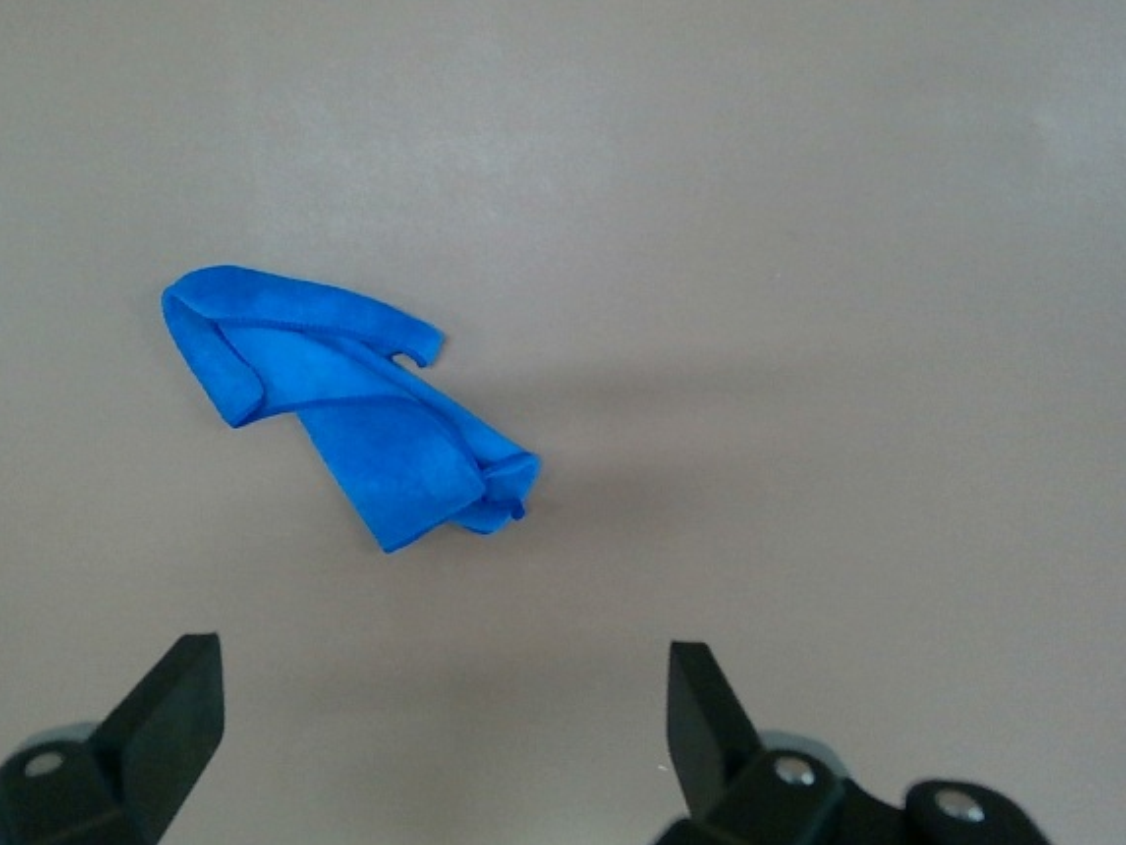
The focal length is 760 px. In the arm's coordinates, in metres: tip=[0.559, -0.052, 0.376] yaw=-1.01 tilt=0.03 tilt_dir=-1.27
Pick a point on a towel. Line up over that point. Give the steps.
Towel: pixel (272, 344)
Where the gripper would land: (468, 396)
Error right in the picture ~ -0.132 m
Error up in the picture ~ 0.040 m
Picture right, in the arm's axes = (cos(yaw), sin(yaw)) = (cos(-1.01), sin(-1.01)) = (0.532, -0.847)
Picture up, in the arm's axes = (-sin(yaw), cos(yaw)) = (0.847, 0.532)
Move = error right * picture right + error up * picture up = -0.132 * (0.532, -0.847) + 0.040 * (0.847, 0.532) = (-0.036, 0.133) m
Target = tip + move = (0.559, -0.052) + (-0.036, 0.133) = (0.523, 0.081) m
Length of the move = sqrt((-0.036)**2 + 0.133**2) = 0.138 m
Lined up before moving (within 0.02 m)? 0.138 >= 0.02, so no
